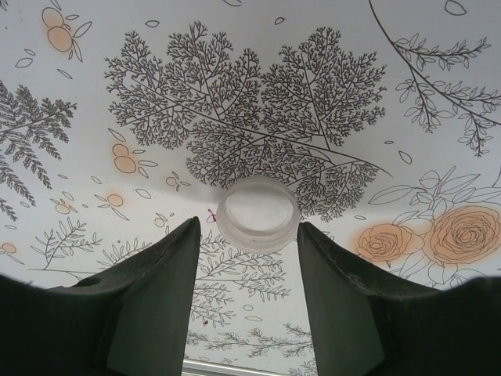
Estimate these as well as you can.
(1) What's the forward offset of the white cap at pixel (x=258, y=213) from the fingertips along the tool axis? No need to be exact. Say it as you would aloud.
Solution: One centimetre
